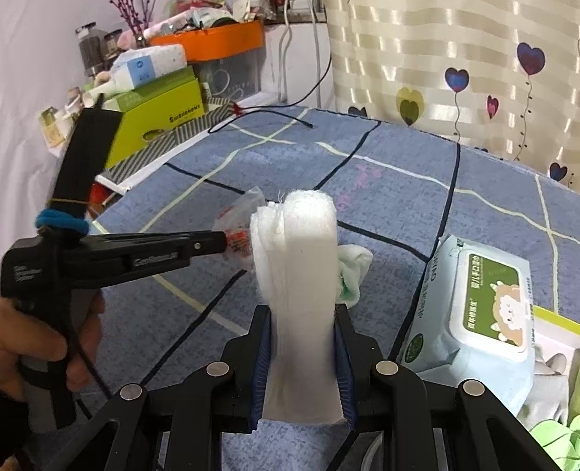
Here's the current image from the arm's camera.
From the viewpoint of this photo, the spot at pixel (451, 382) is 13.8 centimeters away.
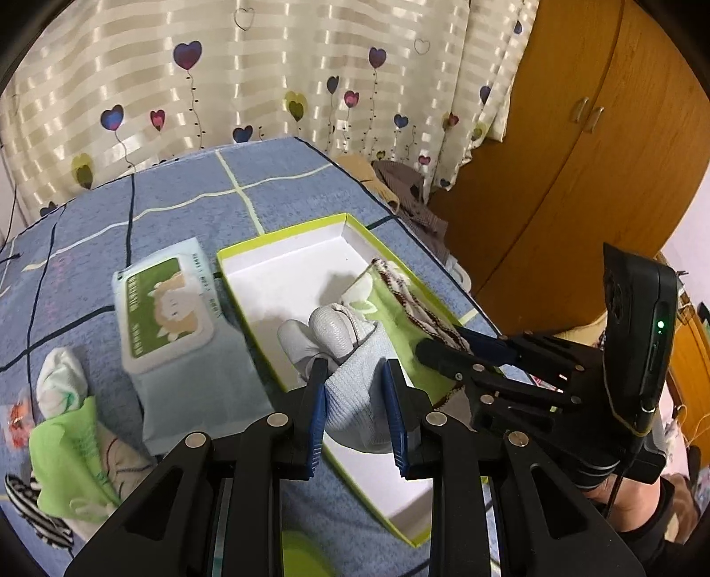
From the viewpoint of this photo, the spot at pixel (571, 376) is 12.0 centimeters away.
